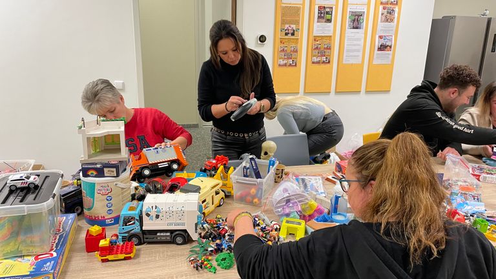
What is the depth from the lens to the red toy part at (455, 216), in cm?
138.7
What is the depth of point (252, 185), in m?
1.538
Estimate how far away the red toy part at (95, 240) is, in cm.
115.9
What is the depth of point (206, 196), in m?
1.434
